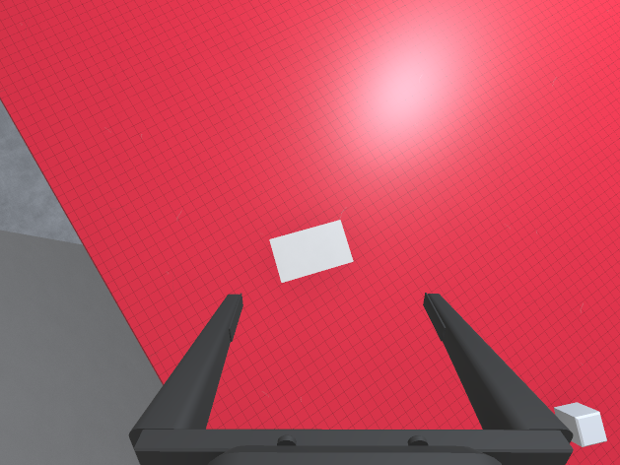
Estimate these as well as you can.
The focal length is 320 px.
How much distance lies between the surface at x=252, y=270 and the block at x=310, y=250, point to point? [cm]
6.0 centimetres
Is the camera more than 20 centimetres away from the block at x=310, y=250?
yes
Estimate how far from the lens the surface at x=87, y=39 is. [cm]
30.9 centimetres
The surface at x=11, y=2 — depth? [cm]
30.8 centimetres
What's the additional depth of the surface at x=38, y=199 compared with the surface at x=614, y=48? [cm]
82.4 centimetres
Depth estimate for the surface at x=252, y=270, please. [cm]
29.1 centimetres
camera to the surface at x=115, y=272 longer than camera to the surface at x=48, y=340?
no
